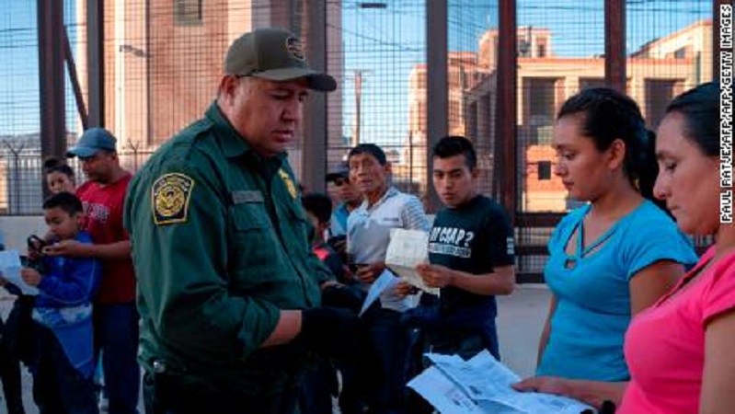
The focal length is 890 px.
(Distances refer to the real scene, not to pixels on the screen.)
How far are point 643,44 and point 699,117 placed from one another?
9011 millimetres

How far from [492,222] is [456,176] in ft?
1.00

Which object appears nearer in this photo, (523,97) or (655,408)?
(655,408)

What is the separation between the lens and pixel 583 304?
236 cm

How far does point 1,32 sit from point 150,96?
76.2 inches

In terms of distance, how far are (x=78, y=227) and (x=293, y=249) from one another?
292 centimetres

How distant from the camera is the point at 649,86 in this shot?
10.2 metres

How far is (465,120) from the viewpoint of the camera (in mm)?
10055

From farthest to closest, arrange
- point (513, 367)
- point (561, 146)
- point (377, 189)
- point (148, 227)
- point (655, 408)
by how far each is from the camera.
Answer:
point (513, 367), point (377, 189), point (561, 146), point (148, 227), point (655, 408)

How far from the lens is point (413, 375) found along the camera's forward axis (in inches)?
179

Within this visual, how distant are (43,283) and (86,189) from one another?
0.66 metres

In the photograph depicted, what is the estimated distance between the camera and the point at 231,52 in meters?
2.34

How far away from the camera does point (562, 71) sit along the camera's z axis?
10.1m

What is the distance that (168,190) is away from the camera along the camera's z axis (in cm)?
206

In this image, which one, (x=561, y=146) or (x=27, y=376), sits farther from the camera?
(x=27, y=376)

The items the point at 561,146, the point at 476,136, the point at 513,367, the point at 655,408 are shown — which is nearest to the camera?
the point at 655,408

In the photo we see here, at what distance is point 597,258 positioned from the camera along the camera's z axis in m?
2.31

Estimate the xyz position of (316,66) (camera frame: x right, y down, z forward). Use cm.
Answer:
(-56, -155, 984)

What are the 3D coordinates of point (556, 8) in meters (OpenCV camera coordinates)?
(2.11, -2.21, 9.95)

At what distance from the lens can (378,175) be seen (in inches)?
204

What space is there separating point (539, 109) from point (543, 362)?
25.9 feet

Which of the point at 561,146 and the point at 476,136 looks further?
the point at 476,136

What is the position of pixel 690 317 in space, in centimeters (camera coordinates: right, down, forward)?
(54, 19, 150)
